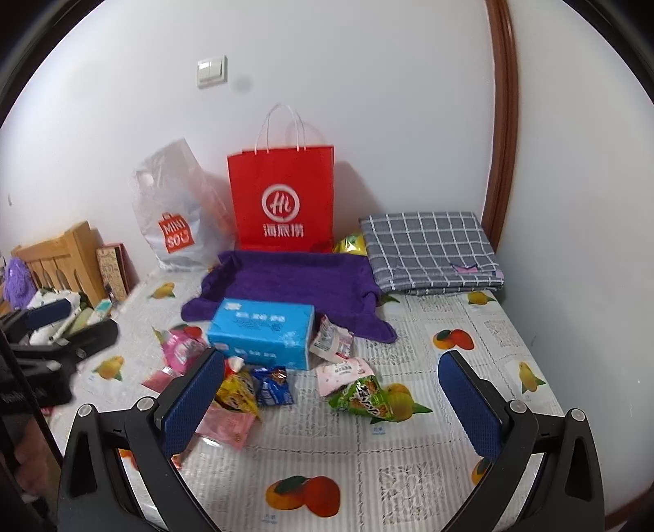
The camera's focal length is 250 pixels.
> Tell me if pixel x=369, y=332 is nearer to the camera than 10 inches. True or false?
False
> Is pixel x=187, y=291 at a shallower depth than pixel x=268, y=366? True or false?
False
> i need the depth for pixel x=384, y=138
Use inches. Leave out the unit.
22.1
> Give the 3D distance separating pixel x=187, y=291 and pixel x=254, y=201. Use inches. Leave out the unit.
10.0
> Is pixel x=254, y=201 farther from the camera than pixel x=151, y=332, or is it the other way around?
pixel x=254, y=201
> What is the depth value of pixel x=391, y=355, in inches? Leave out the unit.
15.0
